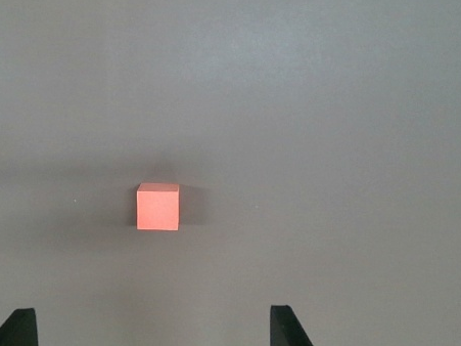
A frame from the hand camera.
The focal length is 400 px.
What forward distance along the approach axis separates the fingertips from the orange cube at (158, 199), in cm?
The orange cube at (158, 199): 42.5 centimeters.

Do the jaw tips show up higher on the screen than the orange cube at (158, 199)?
No.

